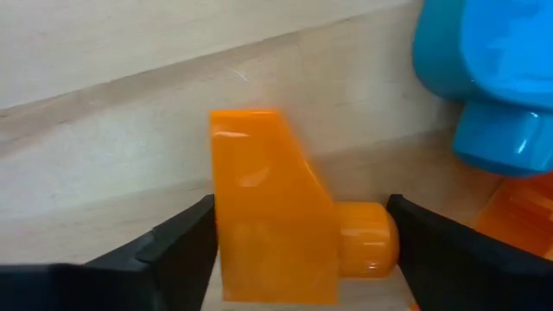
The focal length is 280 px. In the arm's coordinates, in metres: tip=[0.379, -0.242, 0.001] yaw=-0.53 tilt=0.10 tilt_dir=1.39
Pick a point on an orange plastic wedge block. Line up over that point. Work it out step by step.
Orange plastic wedge block: at (289, 236)
Going straight down, the gripper lands at: (304, 207)
Offset right in the picture ~ -0.006 m
Offset up in the picture ~ 0.000 m
Picture right, in the arm's axes = (cos(yaw), sin(yaw)) = (cos(-0.53), sin(-0.53)) = (0.863, -0.506)
Picture up, in the arm's axes = (-sin(yaw), cos(yaw)) = (0.506, 0.863)
Move = offset right * picture right + offset up * picture up = -0.006 * (0.863, -0.506) + 0.000 * (0.506, 0.863) = (-0.005, 0.003) m
Goal = tip + move = (0.379, -0.242) + (-0.005, 0.003) = (0.374, -0.239) m
Length of the move = sqrt((-0.005)**2 + 0.003**2) = 0.006 m
Already lined up (within 0.02 m)? 0.006 < 0.02, so yes
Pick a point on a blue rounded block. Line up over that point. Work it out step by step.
Blue rounded block: at (482, 44)
Going straight down, the gripper lands at: (304, 207)
Offset right in the picture ~ 0.042 m
Offset up in the picture ~ 0.056 m
Picture right, in the arm's axes = (cos(yaw), sin(yaw)) = (cos(-0.53), sin(-0.53)) = (0.863, -0.506)
Picture up, in the arm's axes = (-sin(yaw), cos(yaw)) = (0.506, 0.863)
Move = offset right * picture right + offset up * picture up = 0.042 * (0.863, -0.506) + 0.056 * (0.506, 0.863) = (0.065, 0.027) m
Goal = tip + move = (0.379, -0.242) + (0.065, 0.027) = (0.444, -0.215) m
Length of the move = sqrt(0.065**2 + 0.027**2) = 0.070 m
Already lined up (within 0.02 m)? 0.070 >= 0.02, so no
